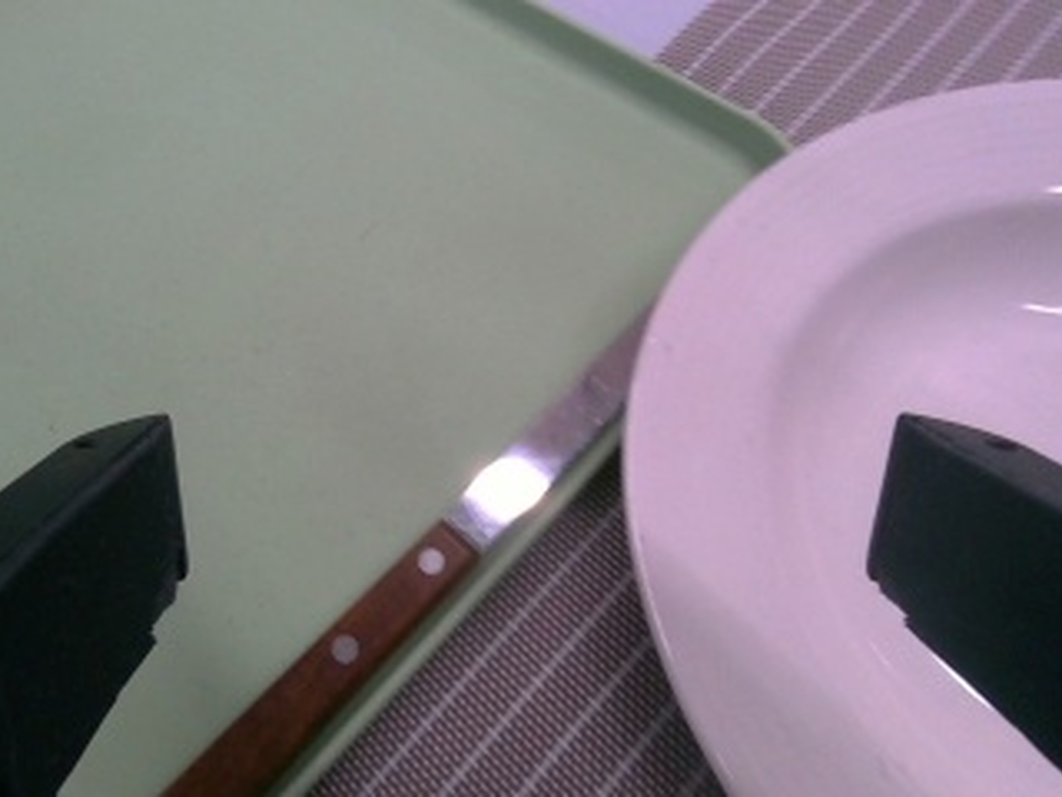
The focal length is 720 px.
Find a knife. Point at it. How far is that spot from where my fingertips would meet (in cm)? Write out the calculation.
Where the fingertips would meet: pixel (513, 439), depth ≈ 11.2 cm
Knife: pixel (270, 735), depth ≈ 15.7 cm
Ahead = object depth - fingertip depth = 15.7 - 11.2 = 4.5 cm
Right of the fingertips ≈ -5.0 cm
Down from the fingertips ≈ 6.7 cm
Straight-line distance = sqrt(ahead^2 + right^2 + down^2) = sqrt(4.5^2 + (-5.0)^2 + 6.7^2) = 9.5 cm
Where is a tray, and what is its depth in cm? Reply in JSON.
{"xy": [293, 224], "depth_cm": 22.7}
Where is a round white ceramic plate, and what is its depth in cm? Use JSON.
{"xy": [924, 273], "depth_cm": 17.8}
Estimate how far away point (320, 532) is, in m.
0.18
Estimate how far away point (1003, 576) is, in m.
0.07
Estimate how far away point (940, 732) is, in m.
0.15
